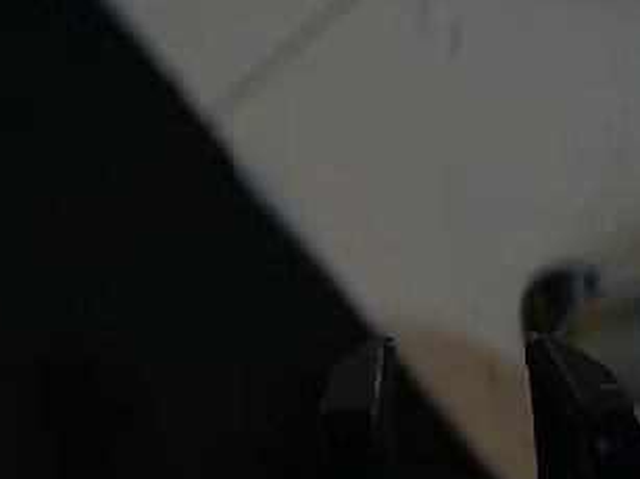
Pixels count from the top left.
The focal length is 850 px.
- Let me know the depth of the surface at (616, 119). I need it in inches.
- approx. 24.4 in
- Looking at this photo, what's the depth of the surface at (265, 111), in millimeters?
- approx. 655 mm
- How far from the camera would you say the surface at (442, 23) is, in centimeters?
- approx. 64.4 cm
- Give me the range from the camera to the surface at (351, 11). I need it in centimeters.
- approx. 64.9 cm
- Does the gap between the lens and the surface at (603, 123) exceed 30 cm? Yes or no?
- yes
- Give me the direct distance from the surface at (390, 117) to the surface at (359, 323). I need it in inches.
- approx. 6.2 in
